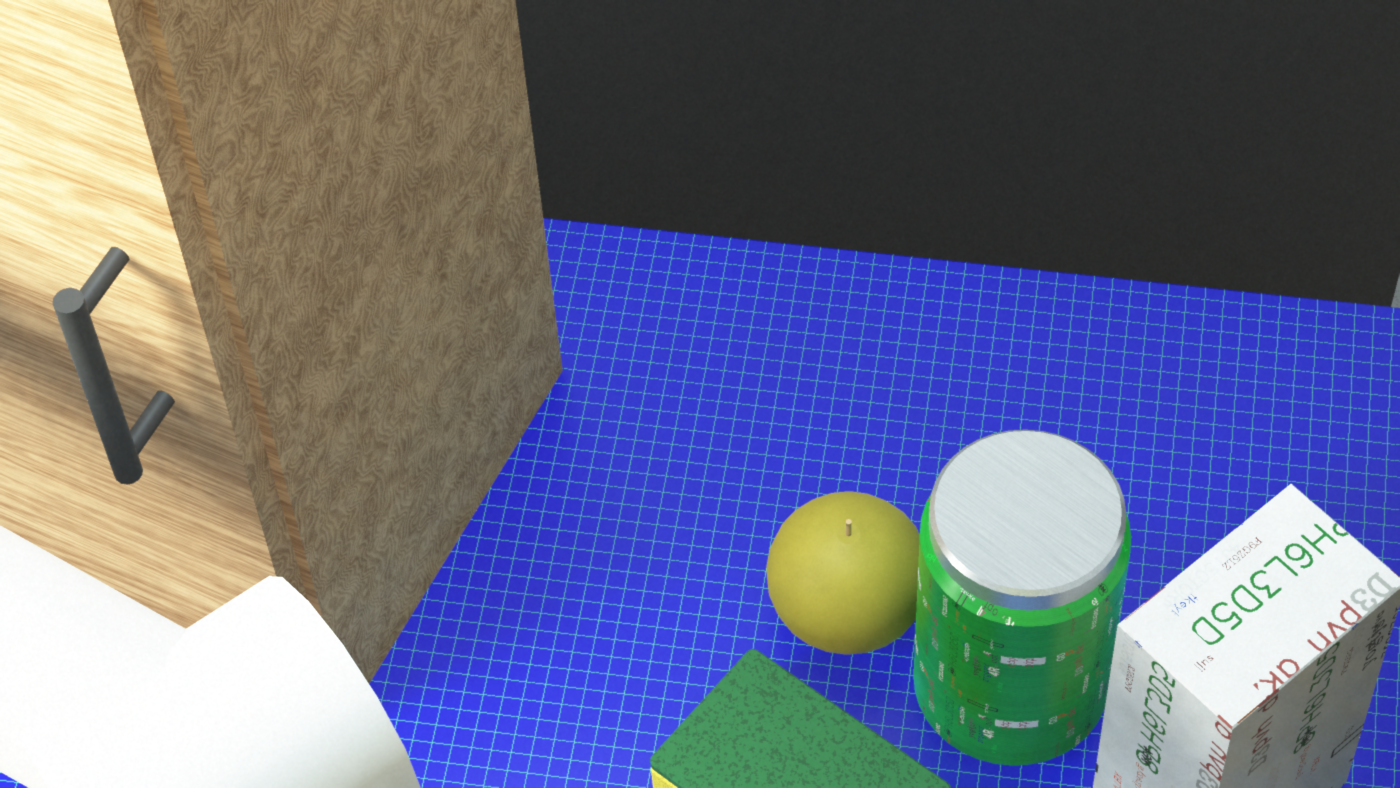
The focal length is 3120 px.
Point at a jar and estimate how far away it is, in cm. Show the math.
Pixel: (1019, 596)
Edge pixels: (917, 593), (1122, 602)
Apparent size = √((1122 - 917)² + (602 - 593)²) = 205 px
Actual size ≈ 8.4 cm
Depth = focal length · actual size / apparent size = 3120 · 8.4 / 205 = 127.8 cm
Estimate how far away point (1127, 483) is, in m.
1.44
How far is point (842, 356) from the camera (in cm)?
148.0
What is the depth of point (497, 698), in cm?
138.4
